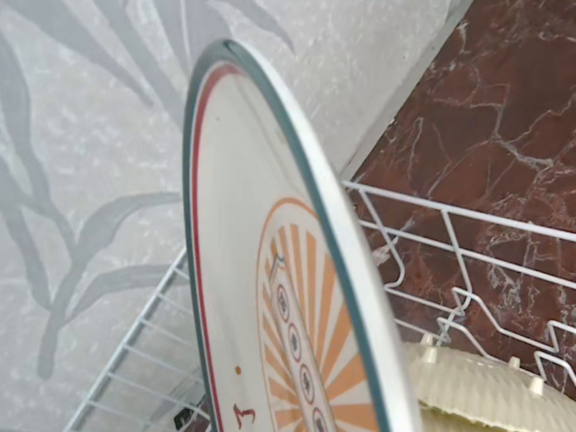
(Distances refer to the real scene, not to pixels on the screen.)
how far is it pixel (465, 41) to pixel (323, 371)
Use a full sentence.
Answer: The real-world distance between pixel (465, 41) and pixel (323, 371) is approximately 613 millimeters.
I wonder if pixel (6, 274) is further away from the camera than pixel (323, 371).
Answer: yes
What's the depth to pixel (465, 41)? Use a full sentence.
Answer: Along the camera's viewing axis, pixel (465, 41) is 636 millimeters out.
How far back from the lens is pixel (147, 406)? Use a full sentence.
Answer: In this image, the depth of pixel (147, 406) is roughly 581 millimeters.
Compute the depth of pixel (73, 11) in camera coordinates. Use a full sentence.
Answer: Pixel (73, 11) has a depth from the camera of 472 millimeters.
Hey, which is nearer the camera, pixel (12, 119) or pixel (406, 166)? Use a full sentence.
Answer: Between pixel (12, 119) and pixel (406, 166), the one closer to the camera is pixel (12, 119).
Between pixel (73, 11) and pixel (12, 119), what's the distance? Use a full sentence.
Answer: Pixel (73, 11) and pixel (12, 119) sit about 92 millimeters from each other.
